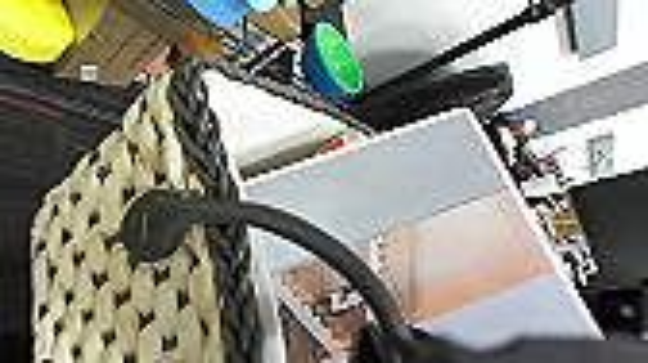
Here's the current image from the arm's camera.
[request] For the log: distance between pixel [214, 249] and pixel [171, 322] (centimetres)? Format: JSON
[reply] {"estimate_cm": 4.3}
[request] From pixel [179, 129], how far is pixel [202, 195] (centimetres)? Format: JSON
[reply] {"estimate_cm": 3.7}
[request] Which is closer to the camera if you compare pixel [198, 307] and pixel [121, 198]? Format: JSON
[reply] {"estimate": "pixel [198, 307]"}
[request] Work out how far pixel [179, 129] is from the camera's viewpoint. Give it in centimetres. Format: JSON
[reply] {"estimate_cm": 15.4}
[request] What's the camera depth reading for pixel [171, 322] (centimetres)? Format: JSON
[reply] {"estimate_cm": 15.2}
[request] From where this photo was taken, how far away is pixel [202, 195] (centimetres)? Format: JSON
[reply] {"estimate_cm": 13.8}
